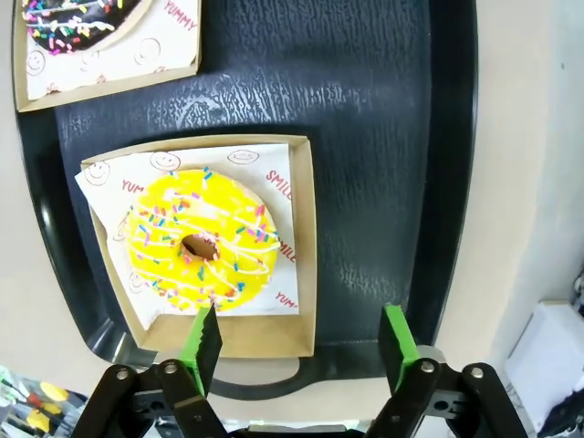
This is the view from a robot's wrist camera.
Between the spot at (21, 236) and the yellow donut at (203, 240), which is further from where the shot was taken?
spot at (21, 236)
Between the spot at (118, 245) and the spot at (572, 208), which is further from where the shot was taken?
spot at (572, 208)
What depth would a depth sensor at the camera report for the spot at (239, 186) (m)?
0.171
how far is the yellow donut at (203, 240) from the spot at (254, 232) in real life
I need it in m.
0.032
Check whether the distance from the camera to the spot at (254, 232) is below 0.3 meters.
yes
